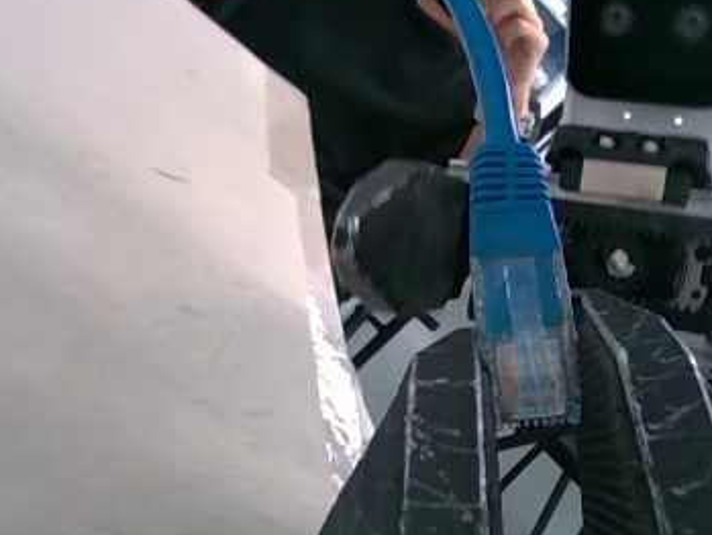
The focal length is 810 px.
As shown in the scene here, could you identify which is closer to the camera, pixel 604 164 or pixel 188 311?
pixel 604 164

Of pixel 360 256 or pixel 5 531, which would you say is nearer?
pixel 360 256

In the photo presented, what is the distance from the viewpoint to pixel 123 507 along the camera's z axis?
0.746ft

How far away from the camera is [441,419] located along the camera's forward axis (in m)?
0.071

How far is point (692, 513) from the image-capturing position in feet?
0.193

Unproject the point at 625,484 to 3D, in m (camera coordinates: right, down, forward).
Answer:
(0.022, 0.018, 0.064)

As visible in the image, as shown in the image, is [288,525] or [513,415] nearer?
[513,415]

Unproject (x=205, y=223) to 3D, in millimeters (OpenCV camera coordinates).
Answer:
(-70, -21, 395)

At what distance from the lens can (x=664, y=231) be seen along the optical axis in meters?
0.176

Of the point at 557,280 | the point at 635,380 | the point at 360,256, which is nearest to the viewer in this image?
the point at 635,380

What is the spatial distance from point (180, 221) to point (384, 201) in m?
0.239

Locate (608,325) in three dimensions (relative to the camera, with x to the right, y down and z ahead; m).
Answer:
(0.027, 0.006, 0.083)

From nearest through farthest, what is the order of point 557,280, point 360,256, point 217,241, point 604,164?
1. point 557,280
2. point 360,256
3. point 604,164
4. point 217,241

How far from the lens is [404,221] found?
157 millimetres

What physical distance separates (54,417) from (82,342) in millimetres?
37

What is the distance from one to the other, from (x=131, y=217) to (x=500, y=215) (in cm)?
26.9

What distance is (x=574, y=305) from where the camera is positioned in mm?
93

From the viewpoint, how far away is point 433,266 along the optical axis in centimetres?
16.4

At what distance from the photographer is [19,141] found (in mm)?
331

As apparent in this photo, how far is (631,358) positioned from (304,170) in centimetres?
50.2

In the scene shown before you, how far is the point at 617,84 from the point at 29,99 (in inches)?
10.56

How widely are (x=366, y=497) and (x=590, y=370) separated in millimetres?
30

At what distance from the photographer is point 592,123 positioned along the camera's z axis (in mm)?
193
